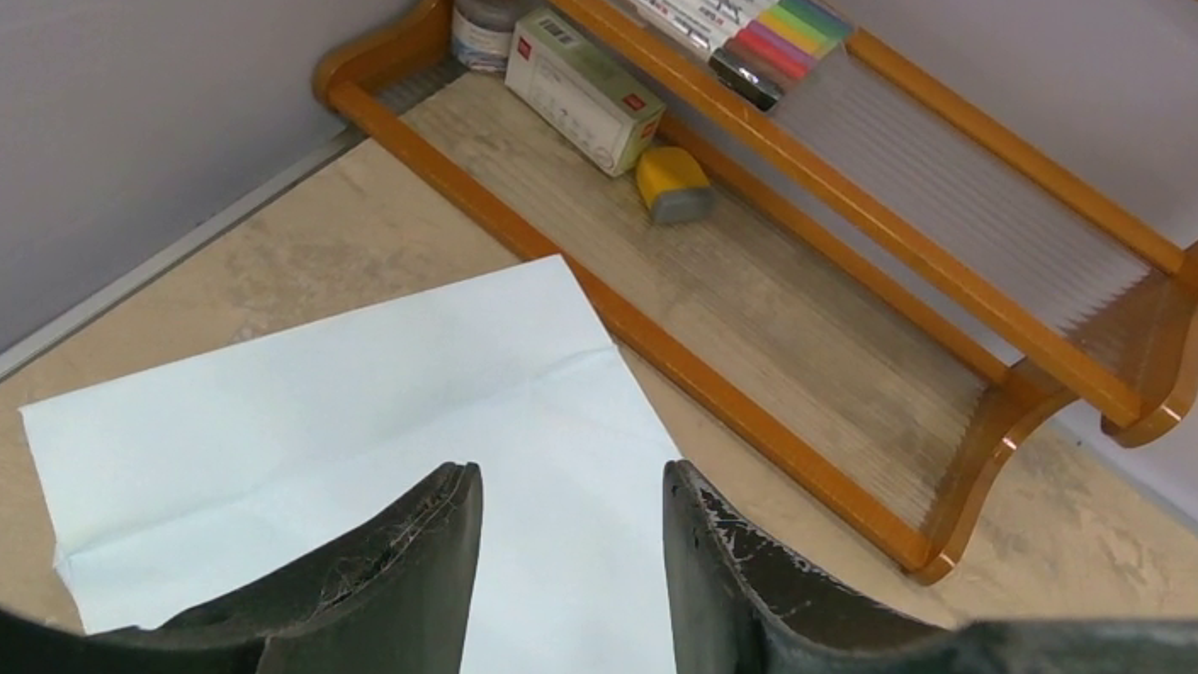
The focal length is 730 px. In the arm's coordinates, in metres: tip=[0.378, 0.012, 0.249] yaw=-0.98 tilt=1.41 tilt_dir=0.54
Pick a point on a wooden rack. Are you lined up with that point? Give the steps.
Wooden rack: at (1118, 360)
Where the gripper would land if it went straight down: (436, 665)
Gap right in the image ≈ 0.297 m
Gap up in the image ≈ 0.128 m
Image right, in the arm's axes = (cos(yaw), sin(yaw)) = (cos(-0.98), sin(-0.98)) = (0.557, -0.830)
Image up, in the arm's axes = (-sin(yaw), cos(yaw)) = (0.830, 0.557)
Move = gap right × image right + gap up × image up = 0.297 × (0.557, -0.830) + 0.128 × (0.830, 0.557) = (0.272, -0.175) m
Goal = tip + move = (0.378, 0.012) + (0.272, -0.175) = (0.650, -0.163) m
Length of the move = √(0.272² + (-0.175)²) = 0.323 m
Lined up (within 0.02 m)? 0.323 ≥ 0.02, so no
